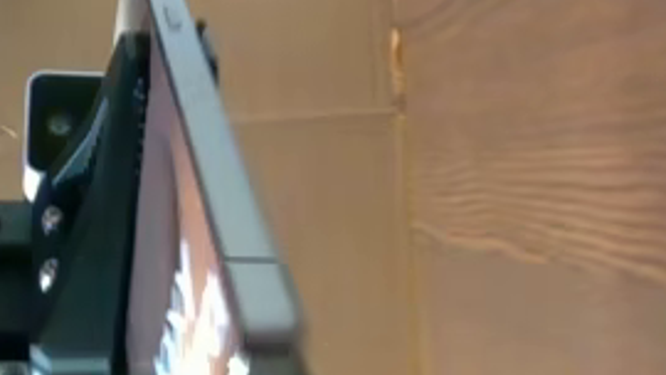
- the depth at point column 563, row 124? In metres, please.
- about 0.569 metres
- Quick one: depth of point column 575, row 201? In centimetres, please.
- about 56.2 centimetres
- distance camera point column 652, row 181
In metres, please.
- about 0.483 metres
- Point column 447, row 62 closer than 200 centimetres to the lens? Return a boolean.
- true
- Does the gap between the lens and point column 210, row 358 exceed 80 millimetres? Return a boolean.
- true
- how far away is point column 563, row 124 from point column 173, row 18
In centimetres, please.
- about 44.0 centimetres
